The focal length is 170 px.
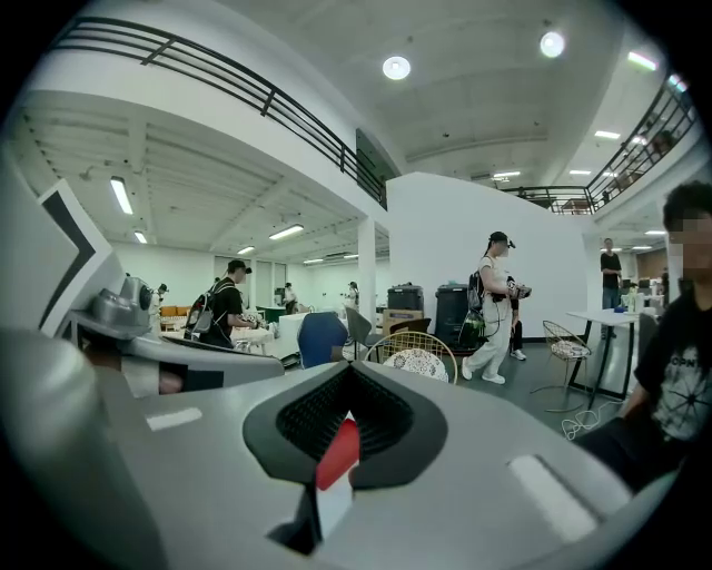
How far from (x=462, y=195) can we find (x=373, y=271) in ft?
7.470

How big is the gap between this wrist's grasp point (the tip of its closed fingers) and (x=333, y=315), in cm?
138.0

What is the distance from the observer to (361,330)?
1700mm

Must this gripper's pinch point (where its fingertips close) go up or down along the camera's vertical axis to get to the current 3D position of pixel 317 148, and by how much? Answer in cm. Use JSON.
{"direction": "up", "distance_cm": 199.0}

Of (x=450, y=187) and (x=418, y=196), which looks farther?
(x=418, y=196)

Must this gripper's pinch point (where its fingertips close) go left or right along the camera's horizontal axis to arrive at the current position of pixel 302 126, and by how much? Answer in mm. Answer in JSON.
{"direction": "left", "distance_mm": 720}

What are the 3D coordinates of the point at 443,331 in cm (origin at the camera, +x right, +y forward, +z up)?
(135.9, 232.2, -77.3)

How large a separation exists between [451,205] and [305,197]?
2.695m

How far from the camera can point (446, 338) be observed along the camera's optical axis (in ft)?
7.483

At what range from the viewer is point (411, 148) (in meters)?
4.728

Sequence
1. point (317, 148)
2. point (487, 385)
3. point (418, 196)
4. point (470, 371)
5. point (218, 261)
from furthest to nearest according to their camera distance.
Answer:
1. point (218, 261)
2. point (418, 196)
3. point (317, 148)
4. point (470, 371)
5. point (487, 385)

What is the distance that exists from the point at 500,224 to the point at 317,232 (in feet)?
13.040

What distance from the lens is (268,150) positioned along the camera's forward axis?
1.324m

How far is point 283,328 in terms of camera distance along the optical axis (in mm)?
3761

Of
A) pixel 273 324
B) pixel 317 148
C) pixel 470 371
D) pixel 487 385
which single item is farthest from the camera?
pixel 273 324

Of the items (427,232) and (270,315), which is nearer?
(427,232)

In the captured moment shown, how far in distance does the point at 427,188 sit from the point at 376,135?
6.751 feet

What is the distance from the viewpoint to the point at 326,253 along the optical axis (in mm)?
5476

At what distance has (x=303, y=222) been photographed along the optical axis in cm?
365.6

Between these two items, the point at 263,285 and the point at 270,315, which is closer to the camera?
the point at 270,315

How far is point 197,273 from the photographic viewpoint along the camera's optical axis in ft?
13.437

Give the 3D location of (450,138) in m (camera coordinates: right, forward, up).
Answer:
(3.066, 3.977, 4.518)

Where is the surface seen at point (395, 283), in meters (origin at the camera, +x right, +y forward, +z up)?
(0.852, 3.372, -0.061)

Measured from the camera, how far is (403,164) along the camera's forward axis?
16.480 feet

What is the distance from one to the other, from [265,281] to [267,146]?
184.17 inches

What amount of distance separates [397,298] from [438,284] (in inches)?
35.56

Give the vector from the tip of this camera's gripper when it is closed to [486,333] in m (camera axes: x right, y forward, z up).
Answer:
(1.355, 1.300, -0.486)
